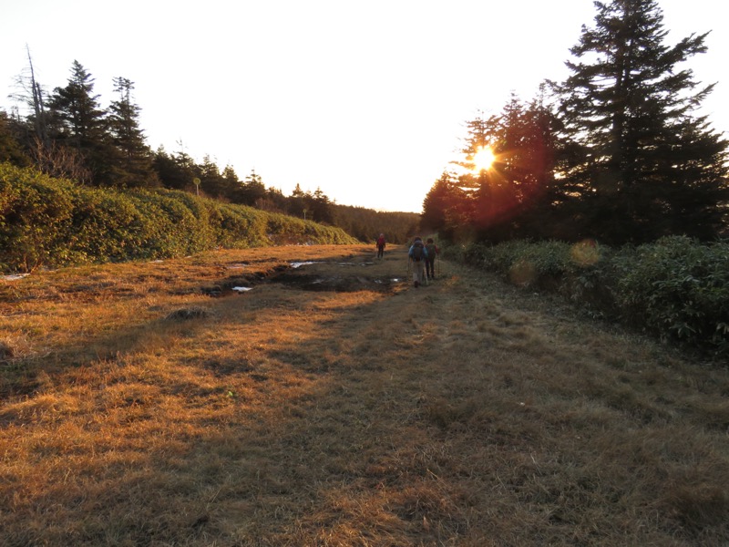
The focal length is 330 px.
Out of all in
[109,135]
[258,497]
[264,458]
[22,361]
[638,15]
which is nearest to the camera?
[258,497]

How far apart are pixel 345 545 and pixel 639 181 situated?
56.8ft

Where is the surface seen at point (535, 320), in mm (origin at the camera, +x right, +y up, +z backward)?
(3963, -1089, -7590)

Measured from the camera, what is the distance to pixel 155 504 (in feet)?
7.38

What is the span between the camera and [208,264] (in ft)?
48.9

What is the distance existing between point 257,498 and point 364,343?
142 inches

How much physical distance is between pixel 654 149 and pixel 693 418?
47.8 feet

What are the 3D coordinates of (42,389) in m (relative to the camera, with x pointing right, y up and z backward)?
(-3.70, -1.33, -3.76)

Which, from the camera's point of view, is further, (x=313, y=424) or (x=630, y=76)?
(x=630, y=76)

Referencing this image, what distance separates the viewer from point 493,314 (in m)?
8.19

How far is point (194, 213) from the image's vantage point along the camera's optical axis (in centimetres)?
2033

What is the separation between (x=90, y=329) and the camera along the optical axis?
18.7 feet

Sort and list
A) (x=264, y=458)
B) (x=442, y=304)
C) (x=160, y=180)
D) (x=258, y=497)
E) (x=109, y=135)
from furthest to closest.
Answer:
(x=160, y=180) → (x=109, y=135) → (x=442, y=304) → (x=264, y=458) → (x=258, y=497)

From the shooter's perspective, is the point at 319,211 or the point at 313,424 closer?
the point at 313,424

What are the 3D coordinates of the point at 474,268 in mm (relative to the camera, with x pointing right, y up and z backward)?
(6093, 278, -18156)

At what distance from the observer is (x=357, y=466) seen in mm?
2766

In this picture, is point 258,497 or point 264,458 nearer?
point 258,497

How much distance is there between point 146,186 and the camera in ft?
86.7

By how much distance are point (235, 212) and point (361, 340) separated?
23.3 metres

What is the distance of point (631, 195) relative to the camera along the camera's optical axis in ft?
43.1

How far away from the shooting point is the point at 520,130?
1752 centimetres

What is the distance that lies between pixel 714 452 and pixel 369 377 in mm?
3420

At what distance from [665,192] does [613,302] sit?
9.11 meters
